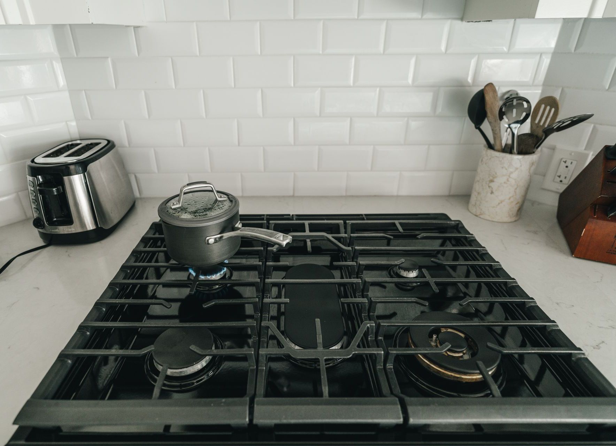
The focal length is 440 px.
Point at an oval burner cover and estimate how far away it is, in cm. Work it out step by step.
Location: (312, 308)
Edge pixels: (305, 263), (316, 347)
Size in the image = sqrt((316 - 305)^2 + (347 - 263)^2) = 85 px
True size: about 13.9 cm
Distance from the camera = focal length * true size / size in the image = 440 * 13.9 / 85 = 72.0 cm
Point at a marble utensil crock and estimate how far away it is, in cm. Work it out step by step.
Location: (501, 185)
Edge pixels: (484, 218), (517, 154)
Size in the image = sqrt((517 - 484)^2 + (218 - 154)^2) = 72 px
True size: about 16.5 cm
Distance from the camera = focal length * true size / size in the image = 440 * 16.5 / 72 = 100.8 cm
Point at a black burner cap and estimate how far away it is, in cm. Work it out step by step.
Location: (181, 346)
Edge pixels: (152, 356), (212, 336)
Size in the image = sqrt((212 - 152)^2 + (356 - 336)^2) = 63 px
True size: about 9.4 cm
Distance from the camera = focal length * true size / size in the image = 440 * 9.4 / 63 = 65.7 cm
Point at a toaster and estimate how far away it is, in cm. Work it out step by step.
Location: (79, 191)
Edge pixels: (42, 238), (114, 144)
Size in the image = sqrt((114 - 42)^2 + (238 - 144)^2) = 118 px
True size: about 24.5 cm
Distance from the camera = focal length * true size / size in the image = 440 * 24.5 / 118 = 91.4 cm
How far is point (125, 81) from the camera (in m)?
1.024
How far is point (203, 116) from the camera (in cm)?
106.9
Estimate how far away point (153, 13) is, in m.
0.968
